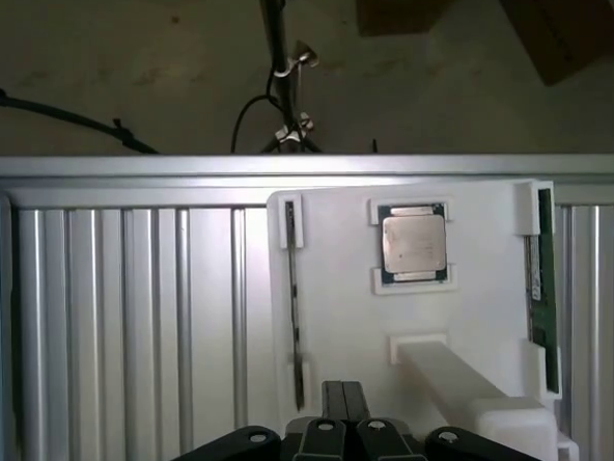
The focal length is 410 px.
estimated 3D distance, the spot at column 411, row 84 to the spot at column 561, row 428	104.2 cm
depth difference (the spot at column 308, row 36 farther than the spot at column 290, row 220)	90.7 cm
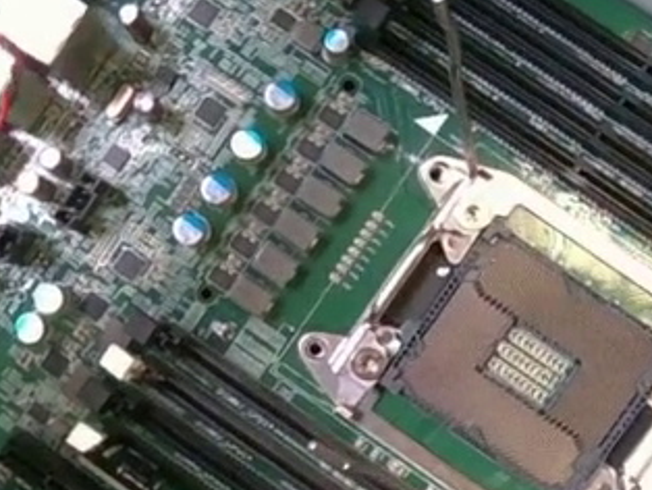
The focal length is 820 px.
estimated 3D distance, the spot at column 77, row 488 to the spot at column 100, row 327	4.3 cm
